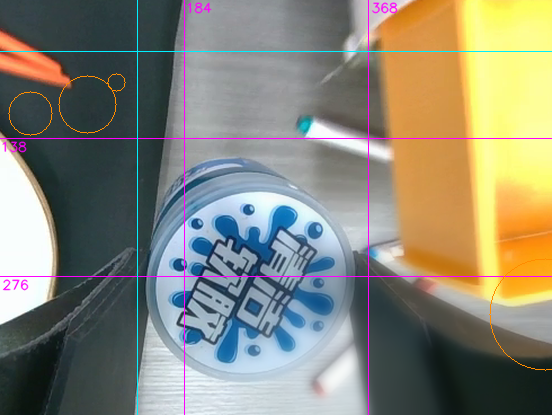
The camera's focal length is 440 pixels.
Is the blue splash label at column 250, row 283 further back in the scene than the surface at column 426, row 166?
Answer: no
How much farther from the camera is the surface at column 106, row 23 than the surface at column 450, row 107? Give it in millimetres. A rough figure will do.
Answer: 106mm
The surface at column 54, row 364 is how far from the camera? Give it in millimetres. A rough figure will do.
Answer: 73mm
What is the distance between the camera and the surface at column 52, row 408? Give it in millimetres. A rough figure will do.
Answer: 72mm
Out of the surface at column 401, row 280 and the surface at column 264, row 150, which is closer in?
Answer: the surface at column 401, row 280
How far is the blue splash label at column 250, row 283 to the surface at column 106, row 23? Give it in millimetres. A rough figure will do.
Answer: 221mm
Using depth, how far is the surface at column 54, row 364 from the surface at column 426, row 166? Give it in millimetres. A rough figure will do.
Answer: 161mm
